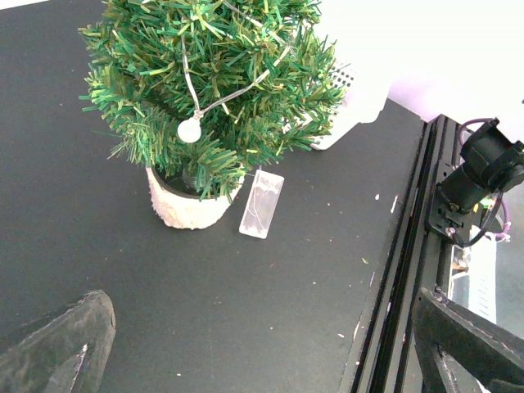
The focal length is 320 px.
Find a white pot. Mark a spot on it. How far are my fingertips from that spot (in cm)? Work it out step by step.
Where the fingertips would meet: at (265, 310), depth ≈ 9.6 cm
White pot: at (181, 210), depth ≈ 32.9 cm
Ahead = object depth - fingertip depth = 32.9 - 9.6 = 23.3 cm
Right of the fingertips ≈ -8.4 cm
Down from the fingertips ≈ -2.1 cm
Distance = √(ahead² + right² + down²) = √(23.3² + (-8.4)² + (-2.1)²) = 24.9 cm
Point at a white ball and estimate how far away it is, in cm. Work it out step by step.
Position in the image: (190, 133)
Edge pixels: (178, 136), (200, 126)
Span in the image = √((200 - 178)² + (136 - 126)²) = 24 px
Real span ≈ 1.6 cm
Depth = focal length × real span / span in the image = 320 × 1.6 / 24 = 21.3 cm
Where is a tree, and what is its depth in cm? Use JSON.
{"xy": [230, 42], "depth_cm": 18.1}
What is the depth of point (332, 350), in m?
0.332
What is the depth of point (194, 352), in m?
0.292
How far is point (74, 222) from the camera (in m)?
0.334
